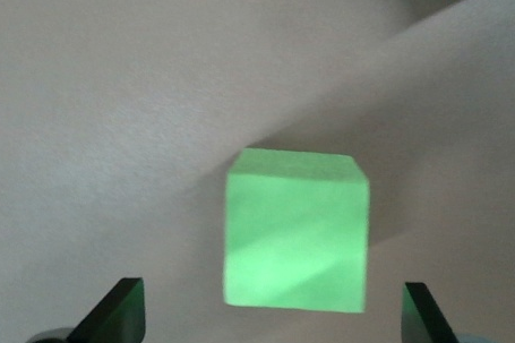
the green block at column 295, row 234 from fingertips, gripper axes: 0 inches to the right, 1 inch up, 1 inch forward.
